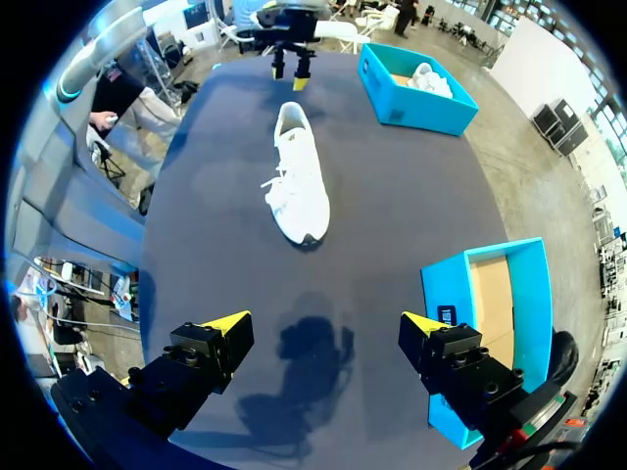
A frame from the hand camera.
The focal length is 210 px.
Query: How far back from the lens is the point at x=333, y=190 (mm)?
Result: The depth is 426 millimeters.
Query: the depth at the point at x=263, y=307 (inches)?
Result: I'd say 13.7 inches.
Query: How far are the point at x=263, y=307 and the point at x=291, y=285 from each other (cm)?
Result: Approximately 6.8 centimeters.
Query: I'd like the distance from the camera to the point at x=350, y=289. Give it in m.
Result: 0.368 meters or so.
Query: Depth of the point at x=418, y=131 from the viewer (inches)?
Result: Roughly 20.0 inches from the viewpoint.
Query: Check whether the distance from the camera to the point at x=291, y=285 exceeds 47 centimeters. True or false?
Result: False
